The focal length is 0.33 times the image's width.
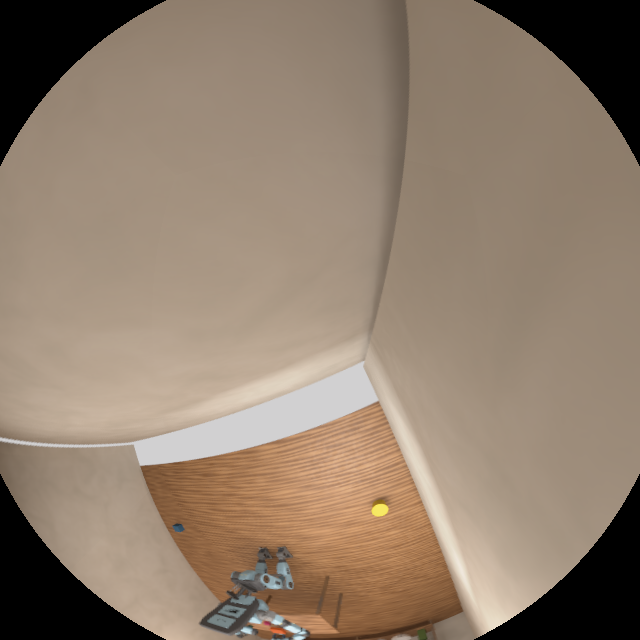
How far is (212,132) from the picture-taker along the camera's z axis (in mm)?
122

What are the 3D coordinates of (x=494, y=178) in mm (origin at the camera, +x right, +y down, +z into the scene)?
(123, -100, 91)

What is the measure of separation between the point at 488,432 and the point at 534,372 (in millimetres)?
164

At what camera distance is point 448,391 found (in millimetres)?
328

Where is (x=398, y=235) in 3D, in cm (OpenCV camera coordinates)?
(11.7, -12.6, 28.7)

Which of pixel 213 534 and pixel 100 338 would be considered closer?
pixel 100 338

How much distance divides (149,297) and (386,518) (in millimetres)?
2761

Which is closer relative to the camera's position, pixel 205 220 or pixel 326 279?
pixel 205 220

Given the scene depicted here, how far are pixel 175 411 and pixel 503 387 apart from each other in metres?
1.524

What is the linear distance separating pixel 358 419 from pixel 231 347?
183.8 cm

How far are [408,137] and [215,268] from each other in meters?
0.300

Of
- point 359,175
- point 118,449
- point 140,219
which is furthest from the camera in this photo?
point 118,449

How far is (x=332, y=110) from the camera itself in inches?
5.55

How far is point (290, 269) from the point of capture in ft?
1.204

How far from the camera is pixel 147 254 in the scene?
0.200m

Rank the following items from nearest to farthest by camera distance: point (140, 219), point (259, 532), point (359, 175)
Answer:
point (140, 219), point (359, 175), point (259, 532)

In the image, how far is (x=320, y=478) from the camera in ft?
6.063

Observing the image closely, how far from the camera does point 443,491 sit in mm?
564

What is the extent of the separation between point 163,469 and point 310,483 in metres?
2.377

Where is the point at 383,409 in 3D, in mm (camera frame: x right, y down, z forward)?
(621, 875, 1904)

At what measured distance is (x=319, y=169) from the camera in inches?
8.21

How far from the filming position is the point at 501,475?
0.593ft

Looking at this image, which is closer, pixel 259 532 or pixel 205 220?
pixel 205 220
